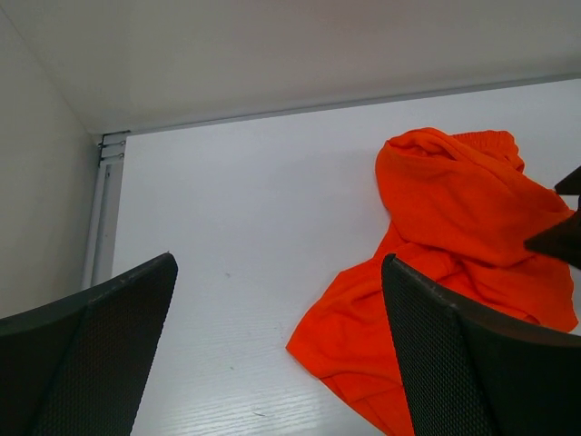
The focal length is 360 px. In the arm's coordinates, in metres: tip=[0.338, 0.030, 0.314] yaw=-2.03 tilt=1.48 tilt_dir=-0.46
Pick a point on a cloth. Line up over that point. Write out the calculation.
Cloth: at (463, 204)
Spot straight below the gripper: (293, 386)
Gap right in the picture ~ 0.213 m
Gap up in the picture ~ 0.196 m
Picture right, in the arm's axes = (cos(yaw), sin(yaw)) = (cos(-2.03), sin(-2.03)) = (-0.443, -0.896)
Picture up, in the arm's axes = (-sin(yaw), cos(yaw)) = (0.896, -0.443)
Move = gap right * picture right + gap up * picture up = 0.213 * (-0.443, -0.896) + 0.196 * (0.896, -0.443) = (0.081, -0.278) m
Target = tip + move = (0.338, 0.030) + (0.081, -0.278) = (0.419, -0.248) m
Distance to move = sqrt(0.081**2 + (-0.278)**2) = 0.290 m
Lined up before moving (within 0.02 m)? 0.290 >= 0.02, so no
